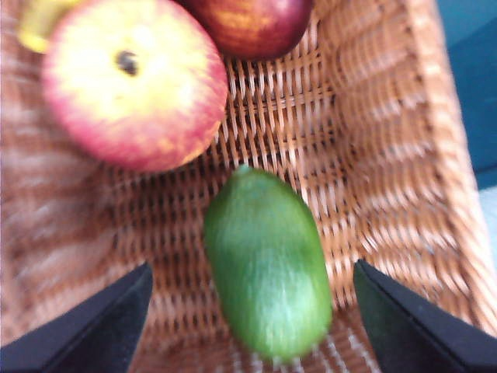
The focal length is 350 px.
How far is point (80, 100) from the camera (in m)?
0.125
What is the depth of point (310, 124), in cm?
19.8
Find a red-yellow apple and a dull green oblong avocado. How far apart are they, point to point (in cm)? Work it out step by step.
Red-yellow apple: at (133, 81), depth ≈ 12.4 cm
Dull green oblong avocado: at (269, 265), depth ≈ 13.8 cm
Gap across the image ≈ 8.3 cm
Depth gap = 13.8 - 12.4 = 1.4 cm
Straight-line distance = sqrt(gap across the image^2 + depth gap^2) = sqrt(8.3^2 + 1.4^2) = 8.4 cm
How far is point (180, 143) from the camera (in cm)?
13.7
